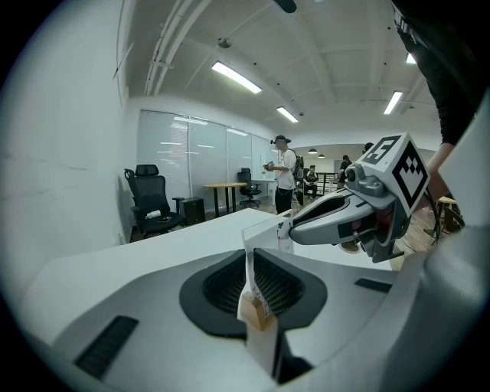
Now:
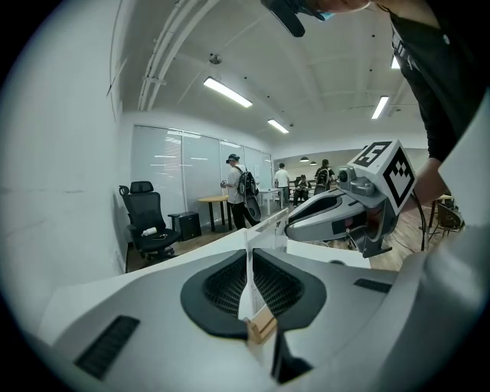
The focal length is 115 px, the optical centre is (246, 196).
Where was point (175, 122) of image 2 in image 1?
[182, 107]
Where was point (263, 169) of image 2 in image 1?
[270, 159]
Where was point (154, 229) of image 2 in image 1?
[158, 212]
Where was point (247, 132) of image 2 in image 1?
[255, 119]
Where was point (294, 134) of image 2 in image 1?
[304, 124]
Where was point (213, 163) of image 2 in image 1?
[220, 151]
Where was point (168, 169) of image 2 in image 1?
[174, 156]
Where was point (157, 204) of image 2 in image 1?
[162, 188]
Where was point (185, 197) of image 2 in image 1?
[191, 185]
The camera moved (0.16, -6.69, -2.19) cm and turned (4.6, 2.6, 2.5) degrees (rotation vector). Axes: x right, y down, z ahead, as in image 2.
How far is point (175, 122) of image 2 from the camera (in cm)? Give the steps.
Same point in image 1: (182, 107)
Lens distortion: too large to triangulate
Depth by eye ~ 200.6 cm
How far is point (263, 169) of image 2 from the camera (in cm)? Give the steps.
Same point in image 1: (270, 159)
Lens distortion: small
Corrected for the turn = (270, 159) rotated by (-4.6, -2.6, -2.5) degrees = (263, 168)
Disparity in y = 168 - 169 = -1 px, too small to triangulate
Depth by eye ~ 454.6 cm
